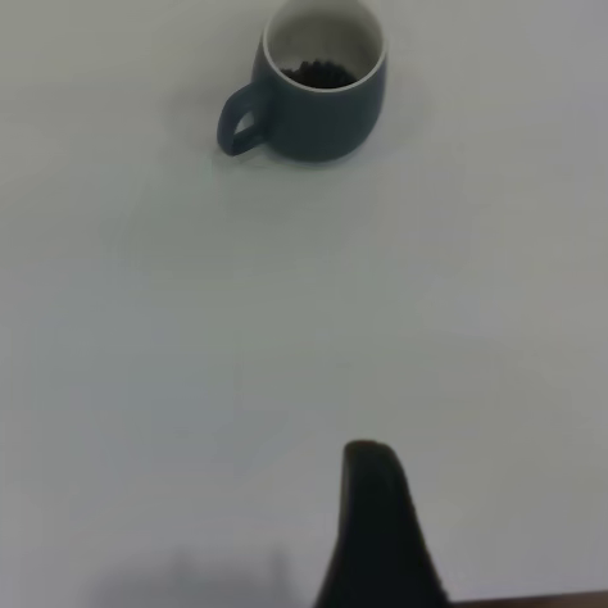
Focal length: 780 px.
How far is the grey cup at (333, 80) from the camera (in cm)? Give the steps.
True span ≈ 8.7 cm
Endpoints: (253, 75), (384, 84)
Span in pixels = √((384 − 253)² + (84 − 75)²) = 131 px
Distance = focal length × true span / span in pixels = 780 × 8.7 / 131 = 51.8 cm
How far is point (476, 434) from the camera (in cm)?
52.0
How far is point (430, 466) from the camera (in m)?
0.514
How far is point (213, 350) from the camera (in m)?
0.536
